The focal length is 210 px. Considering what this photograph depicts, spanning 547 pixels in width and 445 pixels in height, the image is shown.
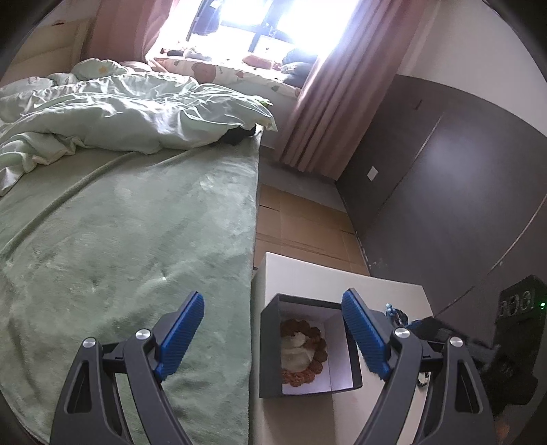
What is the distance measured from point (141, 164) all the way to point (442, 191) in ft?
3.793

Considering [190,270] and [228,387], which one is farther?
[190,270]

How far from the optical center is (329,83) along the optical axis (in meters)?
1.152

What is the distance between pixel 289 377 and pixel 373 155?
1520 millimetres

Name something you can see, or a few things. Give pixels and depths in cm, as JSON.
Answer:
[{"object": "bed", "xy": [120, 222], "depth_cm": 27.3}, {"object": "box", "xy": [270, 349], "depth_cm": 19.8}]

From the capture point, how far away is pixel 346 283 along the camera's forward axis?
0.372 m

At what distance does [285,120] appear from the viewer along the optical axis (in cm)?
147.8

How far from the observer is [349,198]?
154.8 cm

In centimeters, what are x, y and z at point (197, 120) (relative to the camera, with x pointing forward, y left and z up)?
(49.8, 21.0, 31.6)

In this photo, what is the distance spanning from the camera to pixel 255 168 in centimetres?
59.3

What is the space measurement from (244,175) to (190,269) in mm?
322

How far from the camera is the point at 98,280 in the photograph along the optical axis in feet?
0.653

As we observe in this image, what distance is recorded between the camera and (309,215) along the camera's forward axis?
1.328 meters

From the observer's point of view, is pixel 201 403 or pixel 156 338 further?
pixel 201 403

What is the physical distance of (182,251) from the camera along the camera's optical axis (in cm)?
29.2

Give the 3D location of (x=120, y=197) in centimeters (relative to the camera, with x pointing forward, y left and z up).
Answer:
(30.8, 28.0, 6.7)

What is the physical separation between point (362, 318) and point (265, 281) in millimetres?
236
